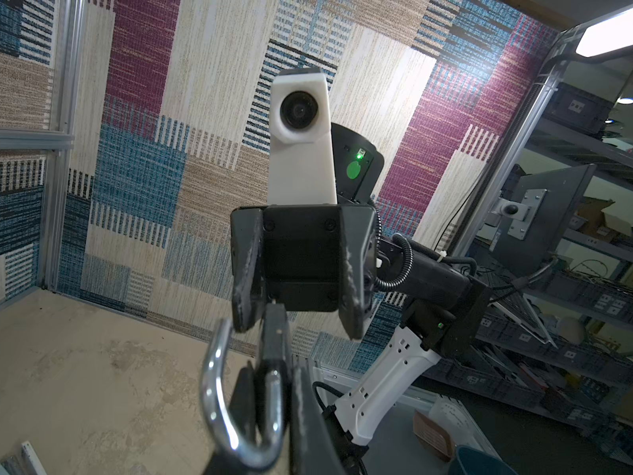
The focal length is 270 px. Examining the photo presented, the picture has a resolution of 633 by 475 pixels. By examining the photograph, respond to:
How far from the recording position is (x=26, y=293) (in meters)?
0.568

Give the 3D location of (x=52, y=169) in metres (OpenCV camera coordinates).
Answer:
(-0.646, -0.155, 0.558)

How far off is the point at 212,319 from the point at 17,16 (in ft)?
2.417

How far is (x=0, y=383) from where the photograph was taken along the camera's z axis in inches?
15.68

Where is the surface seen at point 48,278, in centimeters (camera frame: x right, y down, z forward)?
(-73.7, 10.8, 63.1)

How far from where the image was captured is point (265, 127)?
608mm

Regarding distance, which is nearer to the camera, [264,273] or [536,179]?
[264,273]

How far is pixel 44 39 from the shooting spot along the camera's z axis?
0.452 meters

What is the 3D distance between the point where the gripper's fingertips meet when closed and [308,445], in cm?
3.5

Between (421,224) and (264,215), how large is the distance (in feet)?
2.127

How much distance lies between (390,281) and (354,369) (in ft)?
2.077

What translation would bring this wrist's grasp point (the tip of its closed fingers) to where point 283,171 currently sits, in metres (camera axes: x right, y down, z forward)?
(-0.008, -0.089, 0.080)

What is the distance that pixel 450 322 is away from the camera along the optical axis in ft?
1.415

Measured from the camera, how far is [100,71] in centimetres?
52.9

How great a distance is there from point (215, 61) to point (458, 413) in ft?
3.539

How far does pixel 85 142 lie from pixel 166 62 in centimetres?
27.4

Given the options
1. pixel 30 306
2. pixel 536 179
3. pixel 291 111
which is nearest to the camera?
pixel 291 111

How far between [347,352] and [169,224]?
0.625 metres

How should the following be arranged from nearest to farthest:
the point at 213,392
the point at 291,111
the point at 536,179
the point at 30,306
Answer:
1. the point at 213,392
2. the point at 291,111
3. the point at 30,306
4. the point at 536,179

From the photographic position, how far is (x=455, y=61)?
24.96 inches

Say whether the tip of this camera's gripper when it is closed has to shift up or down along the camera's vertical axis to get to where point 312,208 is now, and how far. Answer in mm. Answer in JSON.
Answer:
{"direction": "up", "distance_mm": 66}

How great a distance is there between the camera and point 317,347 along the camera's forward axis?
0.822 metres

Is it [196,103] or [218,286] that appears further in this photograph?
[218,286]

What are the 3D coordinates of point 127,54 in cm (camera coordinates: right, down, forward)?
(-42.1, -38.3, 52.8)

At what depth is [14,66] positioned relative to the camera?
0.412 m

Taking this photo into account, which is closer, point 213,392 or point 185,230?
point 213,392

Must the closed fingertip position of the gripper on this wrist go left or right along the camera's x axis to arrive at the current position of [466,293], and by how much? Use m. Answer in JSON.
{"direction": "right", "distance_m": 0.229}
